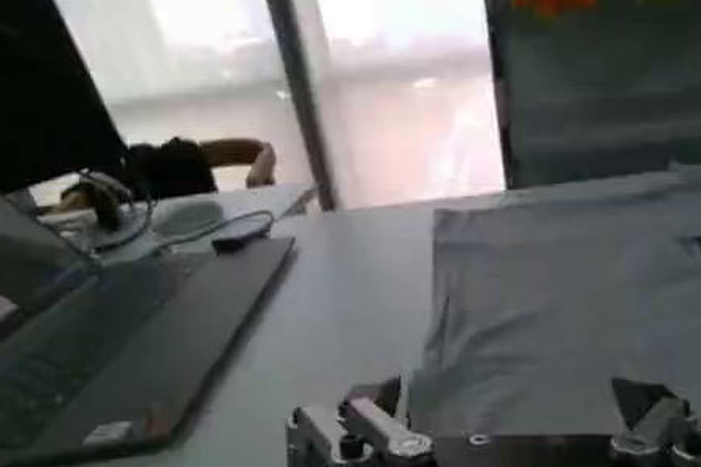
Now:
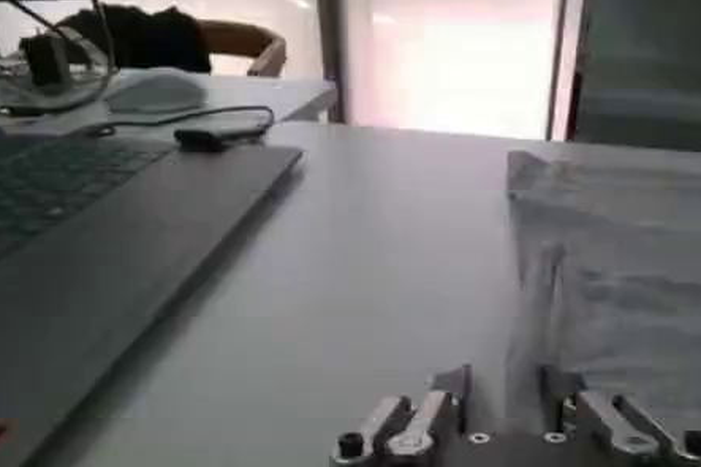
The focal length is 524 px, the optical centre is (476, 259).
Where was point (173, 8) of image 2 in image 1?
[176, 138]
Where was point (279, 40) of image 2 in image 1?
[267, 146]
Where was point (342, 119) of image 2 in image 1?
[332, 199]
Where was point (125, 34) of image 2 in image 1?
[142, 166]
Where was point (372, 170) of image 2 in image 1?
[344, 242]
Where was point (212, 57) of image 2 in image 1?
[215, 170]
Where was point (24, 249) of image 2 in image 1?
[146, 327]
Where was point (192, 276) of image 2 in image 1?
[242, 323]
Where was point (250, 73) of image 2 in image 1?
[249, 183]
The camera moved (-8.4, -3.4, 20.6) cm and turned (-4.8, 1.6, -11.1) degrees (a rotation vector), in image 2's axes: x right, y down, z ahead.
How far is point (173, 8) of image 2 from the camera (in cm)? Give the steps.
Match in image 1: (176, 138)
Lens distortion: small
Corrected for the turn = (176, 138) rotated by (4.8, -1.6, 11.1) degrees = (182, 28)
Shift in y = 28 - 8 = 20 px
Pixels from centre = 28 - 259 = -231 px
Depth = (focal length · move down - pixels from centre · move ahead) / shift = (524 · (-3.4) - (-231) · 20.6) / 20 = (-1781.6 - (-4758.6)) / 20 = 2977 / 20 = 148.8 cm
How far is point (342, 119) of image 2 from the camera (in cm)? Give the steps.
Match in image 1: (332, 199)
Lens distortion: small
Corrected for the turn = (332, 199) rotated by (4.8, -1.6, 11.1) degrees = (333, 125)
Shift in x = 333 - 342 = -9 px, too small to triangulate
Depth ≈ 173.5 cm
